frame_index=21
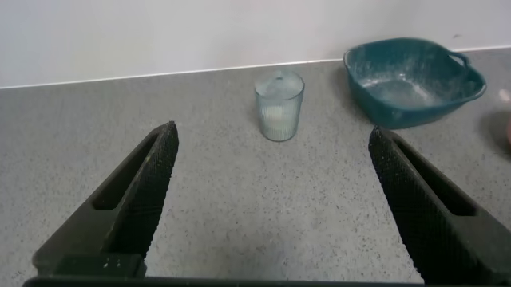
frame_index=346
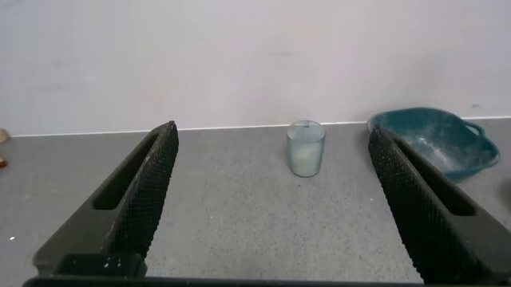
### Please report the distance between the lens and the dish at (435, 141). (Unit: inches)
23.9

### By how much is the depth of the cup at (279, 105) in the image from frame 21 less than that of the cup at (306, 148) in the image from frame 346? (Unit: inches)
4.9

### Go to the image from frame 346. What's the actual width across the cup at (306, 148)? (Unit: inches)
2.9

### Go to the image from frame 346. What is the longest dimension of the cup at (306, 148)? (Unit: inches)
5.1

